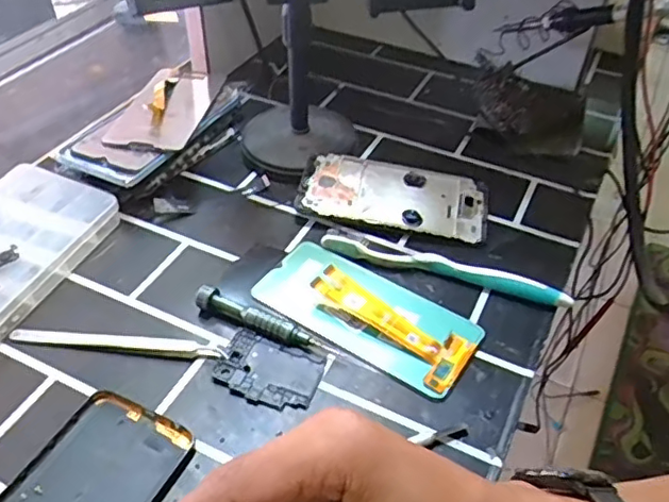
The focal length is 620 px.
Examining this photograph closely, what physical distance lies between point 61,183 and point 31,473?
9.39 inches

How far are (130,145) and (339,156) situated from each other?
0.577 ft

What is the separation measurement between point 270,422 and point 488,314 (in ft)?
0.569

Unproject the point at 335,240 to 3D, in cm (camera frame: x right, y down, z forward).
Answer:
(0.1, -0.8, 47.9)

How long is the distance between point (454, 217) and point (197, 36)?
12.28 inches

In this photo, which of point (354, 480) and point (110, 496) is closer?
point (354, 480)

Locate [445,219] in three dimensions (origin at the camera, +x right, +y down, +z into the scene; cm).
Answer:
(9.0, -2.6, 50.6)

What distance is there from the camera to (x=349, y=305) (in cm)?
43.5

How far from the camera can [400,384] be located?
40.0 centimetres

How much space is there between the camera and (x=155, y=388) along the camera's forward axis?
393mm

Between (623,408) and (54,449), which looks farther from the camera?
(623,408)

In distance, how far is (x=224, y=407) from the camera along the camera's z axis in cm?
38.3

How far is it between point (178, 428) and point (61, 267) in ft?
0.552

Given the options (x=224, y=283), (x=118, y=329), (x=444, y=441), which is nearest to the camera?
(x=444, y=441)

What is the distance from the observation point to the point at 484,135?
59.4cm

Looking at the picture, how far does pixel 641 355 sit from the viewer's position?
141.1cm

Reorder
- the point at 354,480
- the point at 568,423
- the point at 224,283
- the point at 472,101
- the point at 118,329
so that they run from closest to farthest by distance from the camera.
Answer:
the point at 354,480
the point at 118,329
the point at 224,283
the point at 472,101
the point at 568,423

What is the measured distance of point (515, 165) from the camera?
1.879 feet

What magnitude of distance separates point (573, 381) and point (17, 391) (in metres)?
1.187

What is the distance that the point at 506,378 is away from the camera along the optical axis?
40.8 centimetres

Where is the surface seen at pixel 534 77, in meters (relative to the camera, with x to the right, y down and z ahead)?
(0.227, -0.198, 0.706)

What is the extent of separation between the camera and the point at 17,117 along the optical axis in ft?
1.781

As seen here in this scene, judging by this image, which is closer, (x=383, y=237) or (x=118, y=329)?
(x=118, y=329)
